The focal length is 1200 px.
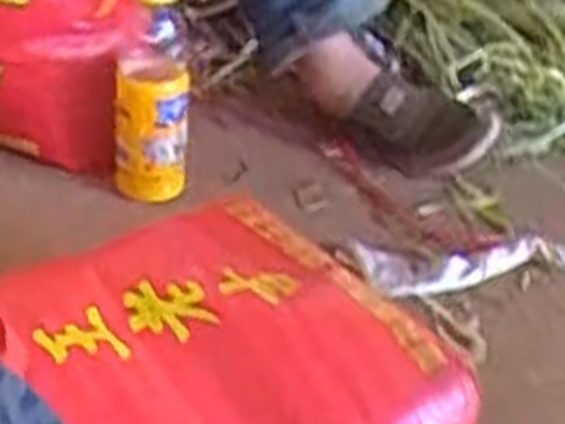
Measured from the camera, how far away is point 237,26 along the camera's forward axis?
149.9 cm

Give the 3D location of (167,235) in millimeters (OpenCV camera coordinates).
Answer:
(-84, 17, 878)

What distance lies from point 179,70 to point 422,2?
1.070 ft

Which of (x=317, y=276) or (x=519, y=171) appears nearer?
(x=317, y=276)

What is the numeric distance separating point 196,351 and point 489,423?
27.2 cm

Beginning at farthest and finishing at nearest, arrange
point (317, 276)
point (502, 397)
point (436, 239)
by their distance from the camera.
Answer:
point (436, 239)
point (502, 397)
point (317, 276)

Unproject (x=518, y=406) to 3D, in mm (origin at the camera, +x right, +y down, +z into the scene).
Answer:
(183, 152, 957)

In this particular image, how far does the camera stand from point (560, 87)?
52.47 inches

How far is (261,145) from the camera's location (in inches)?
51.98

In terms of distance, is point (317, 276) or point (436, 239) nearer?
point (317, 276)

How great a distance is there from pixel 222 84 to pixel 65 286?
0.628m

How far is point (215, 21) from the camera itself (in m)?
1.545

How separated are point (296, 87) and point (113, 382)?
2.000 feet

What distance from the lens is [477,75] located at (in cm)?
132.9

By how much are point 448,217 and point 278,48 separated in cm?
23.9

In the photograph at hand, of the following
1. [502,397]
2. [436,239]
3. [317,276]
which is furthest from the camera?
[436,239]

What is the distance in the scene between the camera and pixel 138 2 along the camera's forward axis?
1.121 m

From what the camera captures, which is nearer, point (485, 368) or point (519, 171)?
point (485, 368)

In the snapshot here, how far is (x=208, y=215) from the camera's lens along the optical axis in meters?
0.893

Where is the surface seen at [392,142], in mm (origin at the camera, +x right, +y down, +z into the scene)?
(111, -71, 1258)

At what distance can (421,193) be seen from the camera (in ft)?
4.015

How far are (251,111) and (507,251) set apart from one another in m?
0.353

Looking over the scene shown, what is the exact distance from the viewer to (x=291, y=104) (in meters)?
1.308
